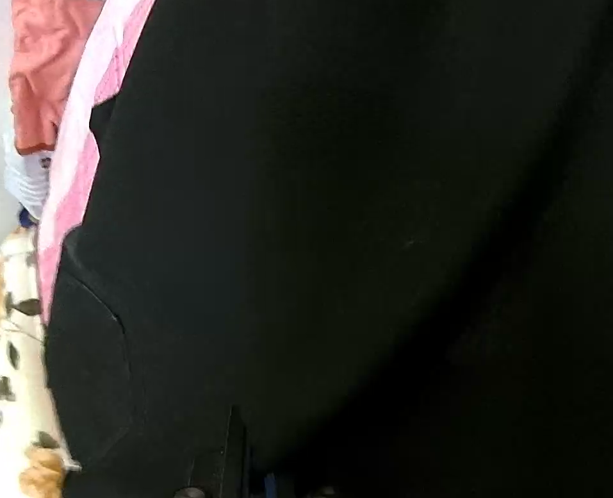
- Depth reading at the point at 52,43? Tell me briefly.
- It's roughly 366 millimeters from the lens.
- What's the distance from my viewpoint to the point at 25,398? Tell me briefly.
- 526 millimeters, roughly.
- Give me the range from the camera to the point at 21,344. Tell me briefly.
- The point at 21,344 sits about 555 millimeters away.
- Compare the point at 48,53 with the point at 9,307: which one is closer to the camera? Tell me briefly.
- The point at 48,53, I think.
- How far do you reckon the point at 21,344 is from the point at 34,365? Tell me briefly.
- Just about 48 millimeters.
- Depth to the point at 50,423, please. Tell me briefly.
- 521 millimeters or so.
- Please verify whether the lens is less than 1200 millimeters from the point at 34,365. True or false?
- true
